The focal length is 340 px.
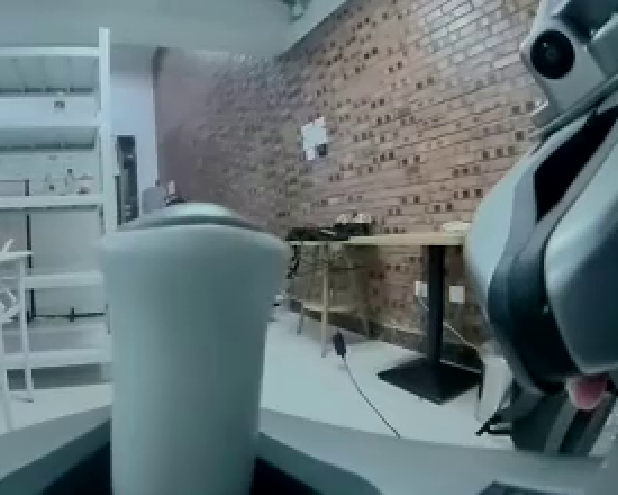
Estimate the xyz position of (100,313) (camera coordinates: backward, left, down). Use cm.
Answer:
(-289.2, 199.7, 71.2)

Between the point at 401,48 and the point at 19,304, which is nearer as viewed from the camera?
the point at 19,304

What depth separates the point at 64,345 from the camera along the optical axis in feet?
4.99

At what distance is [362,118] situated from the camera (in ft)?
8.08

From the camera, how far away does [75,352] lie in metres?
1.45

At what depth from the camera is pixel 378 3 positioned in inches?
84.34

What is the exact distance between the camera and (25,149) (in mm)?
1597

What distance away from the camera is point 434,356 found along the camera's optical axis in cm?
179.4

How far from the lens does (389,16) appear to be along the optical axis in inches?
82.94

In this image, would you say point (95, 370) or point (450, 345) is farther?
point (450, 345)

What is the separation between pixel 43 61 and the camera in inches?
51.59

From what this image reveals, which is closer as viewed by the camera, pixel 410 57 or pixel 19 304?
pixel 19 304

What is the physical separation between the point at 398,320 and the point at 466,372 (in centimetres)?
62.4

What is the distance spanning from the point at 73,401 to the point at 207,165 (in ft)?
13.54

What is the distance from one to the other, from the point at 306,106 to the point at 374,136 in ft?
2.73

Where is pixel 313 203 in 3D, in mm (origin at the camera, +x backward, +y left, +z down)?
(-3021, -47, -376)

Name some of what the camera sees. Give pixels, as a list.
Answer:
- handle (187, 381)

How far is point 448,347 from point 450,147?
1121 mm
